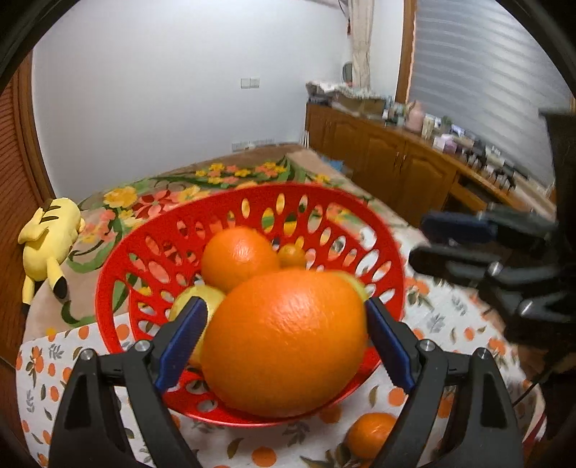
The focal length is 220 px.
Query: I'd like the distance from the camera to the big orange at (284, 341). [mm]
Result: approximately 77 mm
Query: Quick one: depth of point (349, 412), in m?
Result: approximately 0.151 m
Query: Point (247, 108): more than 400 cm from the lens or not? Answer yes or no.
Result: no
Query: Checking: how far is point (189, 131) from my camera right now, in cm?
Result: approximately 157.1 cm
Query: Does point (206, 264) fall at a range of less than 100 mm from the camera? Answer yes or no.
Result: no
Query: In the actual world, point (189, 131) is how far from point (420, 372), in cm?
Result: approximately 198.5 cm
